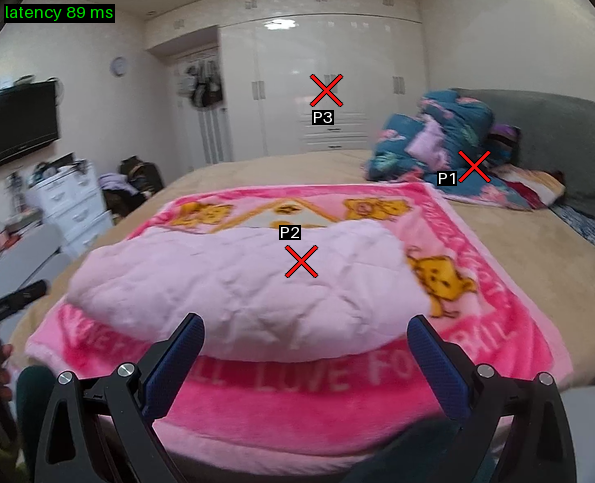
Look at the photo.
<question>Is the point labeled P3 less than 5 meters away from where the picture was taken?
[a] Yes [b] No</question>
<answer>[a]</answer>
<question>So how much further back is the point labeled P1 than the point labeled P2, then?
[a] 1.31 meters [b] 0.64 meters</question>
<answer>[b]</answer>
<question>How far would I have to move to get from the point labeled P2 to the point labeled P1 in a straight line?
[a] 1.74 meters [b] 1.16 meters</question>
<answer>[b]</answer>
